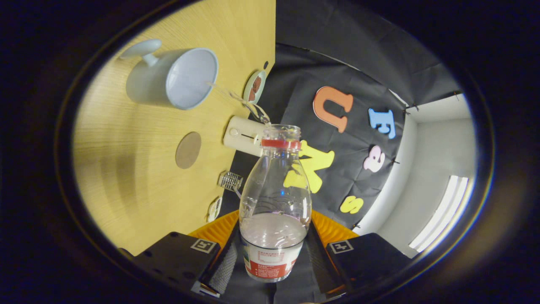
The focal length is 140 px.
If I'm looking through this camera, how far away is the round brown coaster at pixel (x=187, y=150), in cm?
26.7
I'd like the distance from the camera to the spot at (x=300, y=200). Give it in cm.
9.5
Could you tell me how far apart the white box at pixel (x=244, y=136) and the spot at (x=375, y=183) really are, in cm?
119.4
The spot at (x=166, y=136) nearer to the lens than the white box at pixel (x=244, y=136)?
Yes
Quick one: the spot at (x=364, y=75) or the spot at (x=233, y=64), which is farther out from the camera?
spot at (x=364, y=75)
